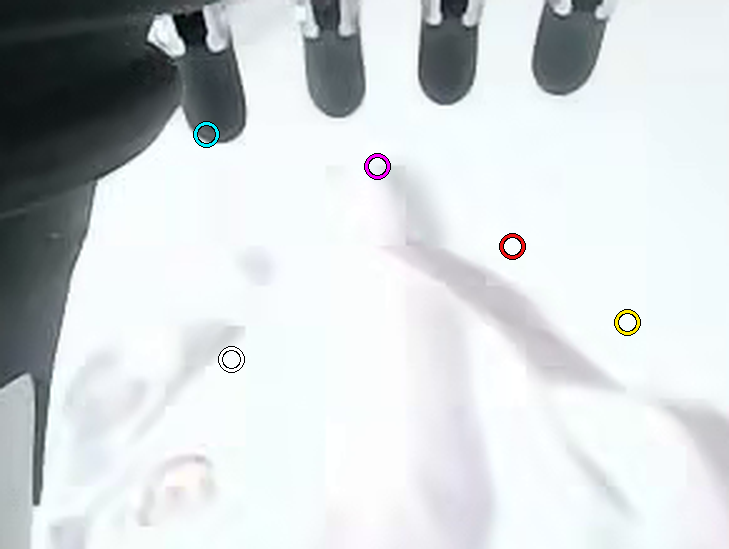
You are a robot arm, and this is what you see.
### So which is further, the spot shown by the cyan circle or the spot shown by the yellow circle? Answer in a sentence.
Comparing the spot shown by the yellow circle and the spot shown by the cyan circle, the more distant object is the spot shown by the yellow circle.

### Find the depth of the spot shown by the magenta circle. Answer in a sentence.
Judging by eye, the spot shown by the magenta circle is 41.9 cm from the camera.

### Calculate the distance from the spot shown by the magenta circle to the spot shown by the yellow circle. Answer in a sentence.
Measured point to point, the spot shown by the magenta circle and the spot shown by the yellow circle are 16.2 cm apart.

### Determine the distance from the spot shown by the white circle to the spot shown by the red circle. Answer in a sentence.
The Euclidean distance from the spot shown by the white circle to the spot shown by the red circle measures 13.6 cm.

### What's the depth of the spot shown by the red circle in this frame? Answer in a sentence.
The spot shown by the red circle has a depth from the camera of 35.6 cm.

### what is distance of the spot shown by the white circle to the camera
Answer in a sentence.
In this image, the depth of the spot shown by the white circle is roughly 35.6 cm.

